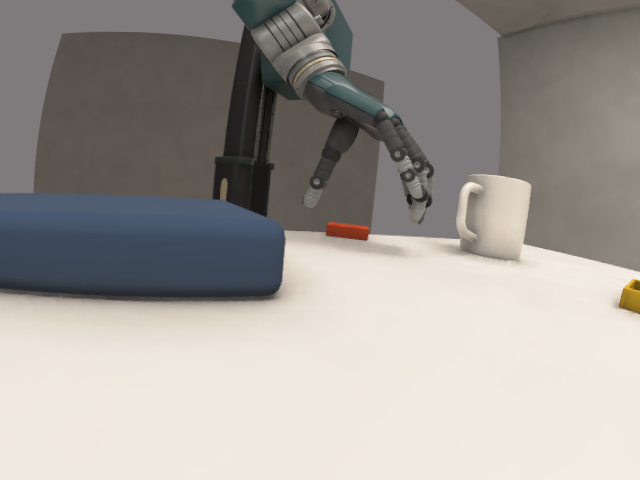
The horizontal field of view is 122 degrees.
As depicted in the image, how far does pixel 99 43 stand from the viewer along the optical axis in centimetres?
233.6

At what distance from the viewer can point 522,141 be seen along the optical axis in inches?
82.66

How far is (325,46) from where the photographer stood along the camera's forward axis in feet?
0.90

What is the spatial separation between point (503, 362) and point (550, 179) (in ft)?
8.47

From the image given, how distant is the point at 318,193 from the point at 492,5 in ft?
9.10

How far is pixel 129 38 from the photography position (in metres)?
2.49

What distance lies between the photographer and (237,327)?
0.10 metres

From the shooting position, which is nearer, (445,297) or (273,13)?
(445,297)

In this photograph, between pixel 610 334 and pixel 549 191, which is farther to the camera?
pixel 549 191

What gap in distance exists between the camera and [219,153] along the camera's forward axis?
326.3cm

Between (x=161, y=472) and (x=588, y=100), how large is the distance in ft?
9.06

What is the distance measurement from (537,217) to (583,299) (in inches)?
95.89

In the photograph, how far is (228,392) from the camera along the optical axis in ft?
0.21

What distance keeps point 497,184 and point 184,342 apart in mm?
346

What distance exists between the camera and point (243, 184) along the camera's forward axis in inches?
25.29

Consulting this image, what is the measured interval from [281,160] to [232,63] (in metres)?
1.38

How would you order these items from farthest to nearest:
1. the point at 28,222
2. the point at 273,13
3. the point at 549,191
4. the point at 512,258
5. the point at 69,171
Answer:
the point at 69,171
the point at 549,191
the point at 512,258
the point at 273,13
the point at 28,222

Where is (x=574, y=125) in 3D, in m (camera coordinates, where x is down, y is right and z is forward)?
(-0.888, 1.974, 1.629)

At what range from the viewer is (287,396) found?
0.07m

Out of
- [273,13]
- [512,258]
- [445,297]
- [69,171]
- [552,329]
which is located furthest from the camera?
[69,171]

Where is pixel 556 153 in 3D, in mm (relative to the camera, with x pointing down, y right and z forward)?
(-688, 1880, 1811)

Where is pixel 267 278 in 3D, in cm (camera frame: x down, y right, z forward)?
(1.6, -2.2, 12.6)

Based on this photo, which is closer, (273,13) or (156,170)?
(273,13)
